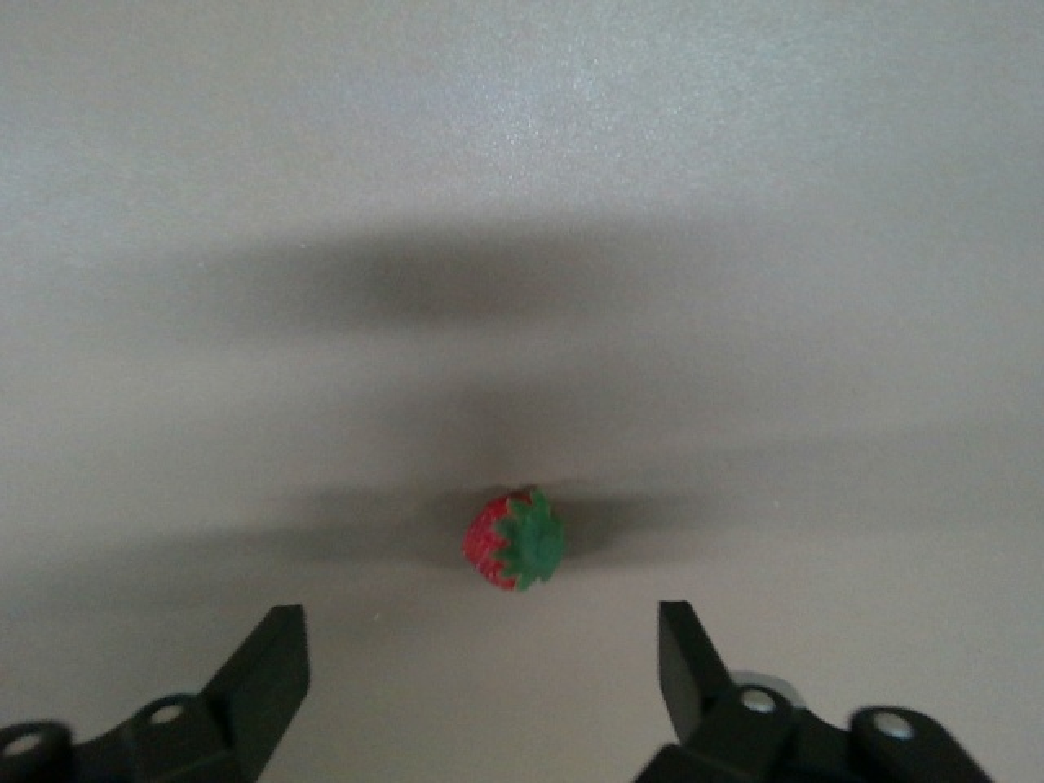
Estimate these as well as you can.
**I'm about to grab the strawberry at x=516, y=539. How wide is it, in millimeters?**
32

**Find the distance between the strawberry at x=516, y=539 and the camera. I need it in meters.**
0.209

